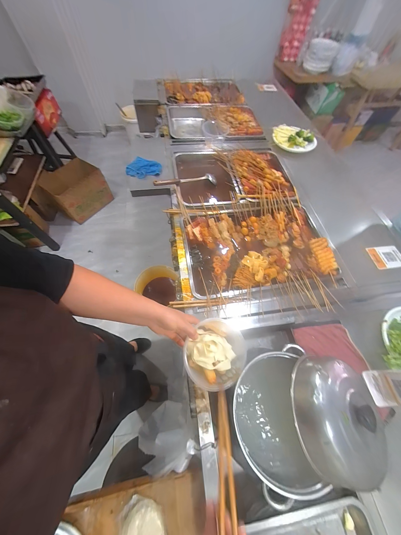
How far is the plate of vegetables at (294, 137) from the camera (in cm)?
108.5
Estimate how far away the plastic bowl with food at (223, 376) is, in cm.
50.1
